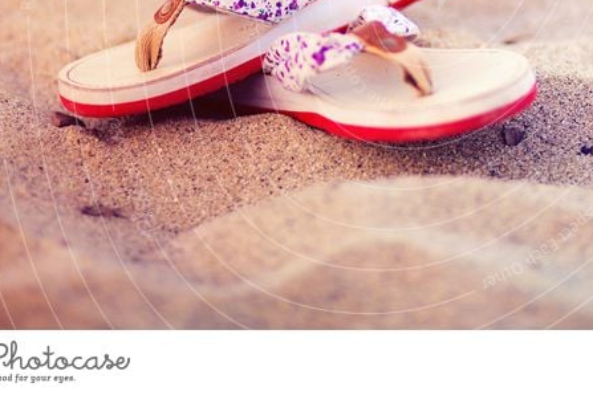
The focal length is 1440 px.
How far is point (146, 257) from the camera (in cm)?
72.0
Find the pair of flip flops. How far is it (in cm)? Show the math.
Position in the image: (309, 45)
Opposite edges: (66, 65), (528, 65)
Apparent span = 528 − 66 = 462 px
Actual span ≈ 25.7 cm
Distance = focal length × actual span ÷ apparent span = 1440 × 25.7 ÷ 462 = 80.1 cm
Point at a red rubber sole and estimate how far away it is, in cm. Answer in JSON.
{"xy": [227, 74], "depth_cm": 80.9}
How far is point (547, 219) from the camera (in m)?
0.720
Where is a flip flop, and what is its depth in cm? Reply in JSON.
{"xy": [248, 20], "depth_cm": 83.3}
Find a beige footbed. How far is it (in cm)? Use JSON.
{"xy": [254, 36], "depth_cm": 81.7}
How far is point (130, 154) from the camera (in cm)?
78.8
